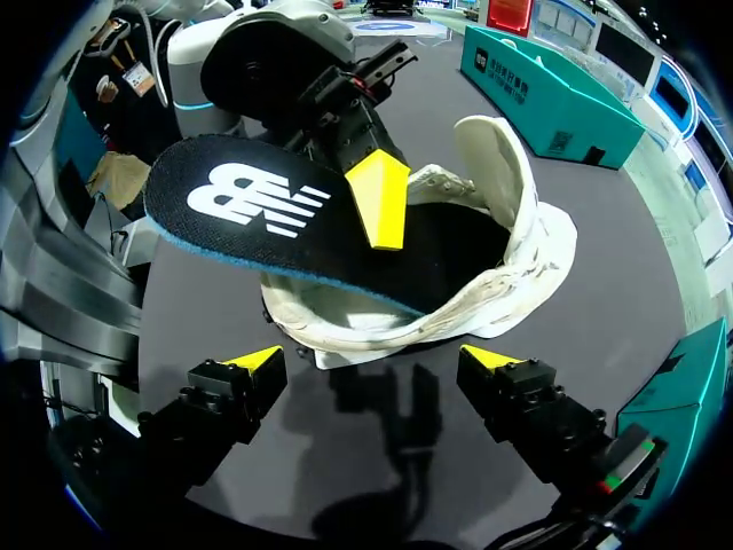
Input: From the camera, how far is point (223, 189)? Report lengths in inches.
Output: 2.4 in.
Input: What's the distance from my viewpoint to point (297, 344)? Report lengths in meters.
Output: 0.206 m.
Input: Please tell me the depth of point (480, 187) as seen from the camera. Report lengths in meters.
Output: 0.141 m.
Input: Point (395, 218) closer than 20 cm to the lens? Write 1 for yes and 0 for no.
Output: 1
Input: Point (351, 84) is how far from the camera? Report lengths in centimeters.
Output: 10.2 cm.
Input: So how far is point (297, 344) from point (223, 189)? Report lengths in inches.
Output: 6.9 in.
